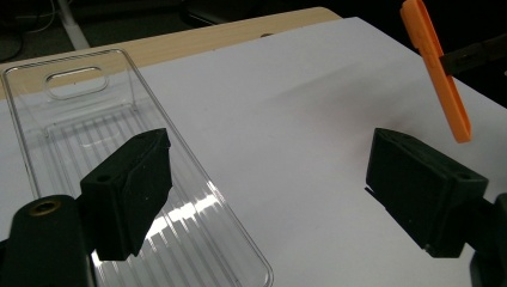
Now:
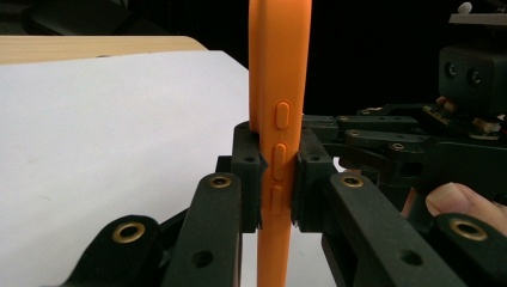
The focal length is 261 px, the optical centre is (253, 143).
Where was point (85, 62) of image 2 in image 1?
[262, 41]
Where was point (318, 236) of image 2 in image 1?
hidden
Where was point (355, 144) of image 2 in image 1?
out of view
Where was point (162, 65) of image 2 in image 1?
[313, 36]
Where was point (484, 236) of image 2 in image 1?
on the gripper
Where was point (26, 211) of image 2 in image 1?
[265, 143]
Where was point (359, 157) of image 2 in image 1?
out of view
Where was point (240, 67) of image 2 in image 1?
[378, 31]
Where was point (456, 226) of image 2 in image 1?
on the gripper
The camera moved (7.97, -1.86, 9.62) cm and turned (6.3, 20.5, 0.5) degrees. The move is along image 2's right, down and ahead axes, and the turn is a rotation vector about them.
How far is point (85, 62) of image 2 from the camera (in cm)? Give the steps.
Match in image 1: (262, 41)
Lens distortion: small
With the camera's turn undone = (262, 41) rotated by (-6.3, -20.5, -0.5) degrees = (166, 69)
Shift in x = 166 - 85 = 81 px
Pixels from centre = 166 - 253 = -87 px
Depth = (focal length × move right - pixels from centre × move ahead) / shift = (261 × 7.97 - (-87) × 9.62) / 81 = (2080.17 - (-836.94)) / 81 = 2917.11 / 81 = 36.0 cm
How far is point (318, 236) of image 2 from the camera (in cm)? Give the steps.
Match in image 1: hidden, so can't triangulate
Estimated depth ≈ 31.0 cm
